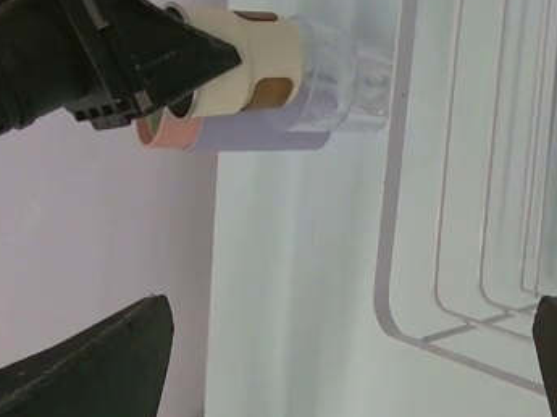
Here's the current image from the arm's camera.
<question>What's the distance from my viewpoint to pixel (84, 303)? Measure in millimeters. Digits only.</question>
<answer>832</answer>
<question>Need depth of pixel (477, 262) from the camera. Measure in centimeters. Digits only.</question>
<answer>40.8</answer>
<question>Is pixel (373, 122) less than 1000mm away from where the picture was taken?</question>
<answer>yep</answer>
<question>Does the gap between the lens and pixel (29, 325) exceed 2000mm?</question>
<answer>nope</answer>
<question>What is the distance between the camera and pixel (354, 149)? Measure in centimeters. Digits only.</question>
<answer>54.3</answer>
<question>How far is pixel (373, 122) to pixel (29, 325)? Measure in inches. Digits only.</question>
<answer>20.8</answer>
